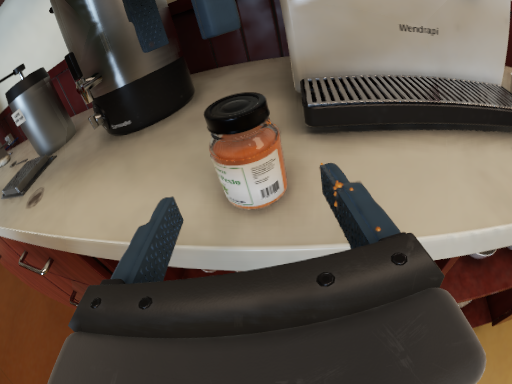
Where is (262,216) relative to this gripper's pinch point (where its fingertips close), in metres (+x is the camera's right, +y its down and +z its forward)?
(0.011, 0.020, 0.058)

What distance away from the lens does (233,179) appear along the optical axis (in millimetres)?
192

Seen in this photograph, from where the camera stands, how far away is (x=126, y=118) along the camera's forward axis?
40.5cm

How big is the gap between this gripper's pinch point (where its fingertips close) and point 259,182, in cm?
4.2

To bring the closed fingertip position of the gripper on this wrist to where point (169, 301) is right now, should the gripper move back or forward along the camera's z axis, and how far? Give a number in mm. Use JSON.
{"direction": "back", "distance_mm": 92}

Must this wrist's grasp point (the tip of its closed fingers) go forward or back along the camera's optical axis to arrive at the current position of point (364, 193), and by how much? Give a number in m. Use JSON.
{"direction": "back", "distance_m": 0.046}

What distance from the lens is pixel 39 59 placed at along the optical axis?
63.3cm

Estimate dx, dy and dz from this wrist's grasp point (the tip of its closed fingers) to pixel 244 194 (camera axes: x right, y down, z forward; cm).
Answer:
(-0.4, 0.1, 4.9)

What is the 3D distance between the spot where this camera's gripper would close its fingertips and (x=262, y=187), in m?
0.046

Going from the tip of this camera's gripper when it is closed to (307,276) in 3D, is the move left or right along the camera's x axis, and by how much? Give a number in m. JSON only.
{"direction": "right", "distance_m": 0.018}

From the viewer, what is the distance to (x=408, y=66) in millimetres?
286

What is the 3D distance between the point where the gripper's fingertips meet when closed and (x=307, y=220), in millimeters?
69

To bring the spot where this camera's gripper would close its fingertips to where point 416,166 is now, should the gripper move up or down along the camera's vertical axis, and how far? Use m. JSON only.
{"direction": "up", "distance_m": 0.028}

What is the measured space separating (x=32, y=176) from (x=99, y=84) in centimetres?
32.9

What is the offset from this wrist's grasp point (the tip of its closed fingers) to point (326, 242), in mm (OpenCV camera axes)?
(59, 37, 26)

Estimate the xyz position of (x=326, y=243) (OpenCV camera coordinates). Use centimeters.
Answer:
(5.3, 3.9, 17.7)

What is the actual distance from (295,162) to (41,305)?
2.038 meters

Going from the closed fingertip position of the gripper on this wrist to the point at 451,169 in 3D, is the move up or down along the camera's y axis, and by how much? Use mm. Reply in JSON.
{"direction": "up", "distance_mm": 25}

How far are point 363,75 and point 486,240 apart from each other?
0.889 feet

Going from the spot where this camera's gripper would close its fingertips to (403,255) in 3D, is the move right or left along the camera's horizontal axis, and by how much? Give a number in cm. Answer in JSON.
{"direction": "right", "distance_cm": 4.4}
